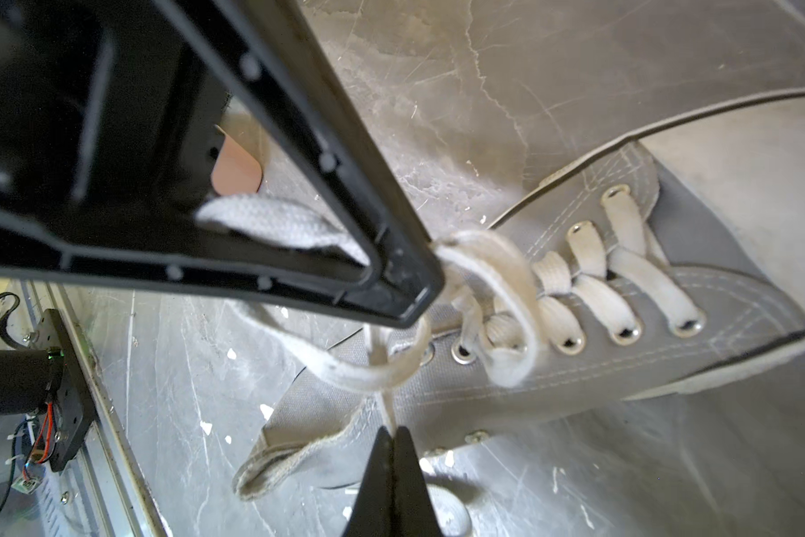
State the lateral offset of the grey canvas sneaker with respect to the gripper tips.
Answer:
Centering the tool tip on the grey canvas sneaker calls for a sideways translation of 3.5 inches to the right.
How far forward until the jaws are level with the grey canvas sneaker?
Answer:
Counting only the direction the gripper points, the grey canvas sneaker is ahead of the jaw tips by 1.2 inches.
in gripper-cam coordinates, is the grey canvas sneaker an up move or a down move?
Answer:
To point straight at the grey canvas sneaker, the robot's hand shifts in its camera picture up.
